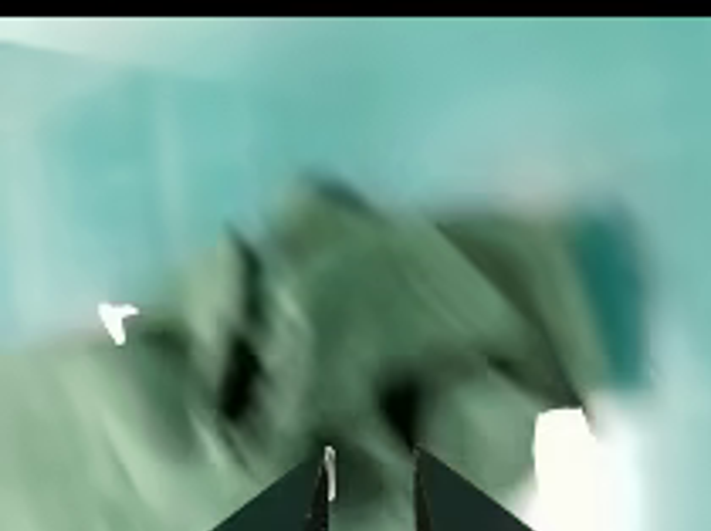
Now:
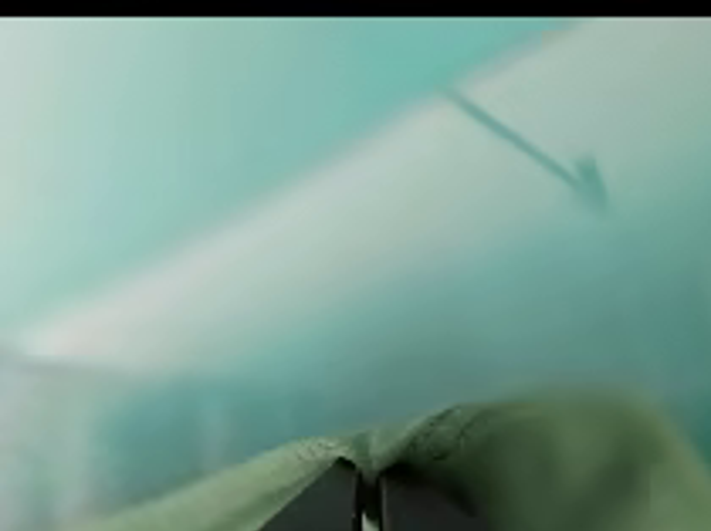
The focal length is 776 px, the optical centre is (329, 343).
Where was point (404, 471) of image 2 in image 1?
on the gripper
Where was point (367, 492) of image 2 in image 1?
on the gripper
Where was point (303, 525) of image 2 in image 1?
on the gripper
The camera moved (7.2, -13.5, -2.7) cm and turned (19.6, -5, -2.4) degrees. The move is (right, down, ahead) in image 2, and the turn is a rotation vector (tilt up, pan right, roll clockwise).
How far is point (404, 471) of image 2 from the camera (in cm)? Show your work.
Match in image 1: it moves with the camera, so can't triangulate
Depth ~ 15.3 cm
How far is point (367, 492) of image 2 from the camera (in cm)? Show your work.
Match in image 1: it moves with the camera, so can't triangulate
Depth ~ 15.2 cm
